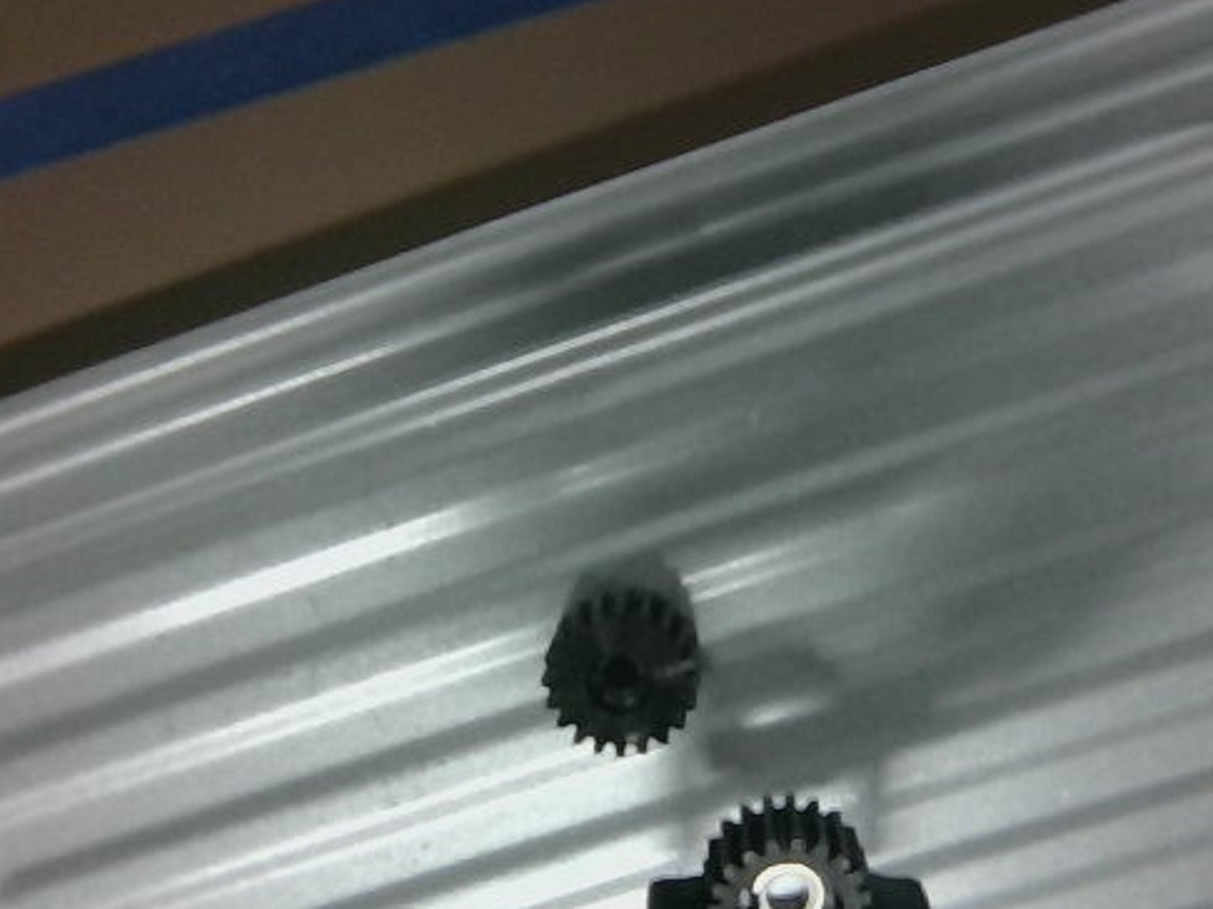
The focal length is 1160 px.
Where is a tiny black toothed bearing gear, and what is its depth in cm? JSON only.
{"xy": [784, 867], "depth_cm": 14.7}
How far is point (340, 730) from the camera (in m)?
0.169
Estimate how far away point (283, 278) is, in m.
0.160
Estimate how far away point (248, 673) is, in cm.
16.8
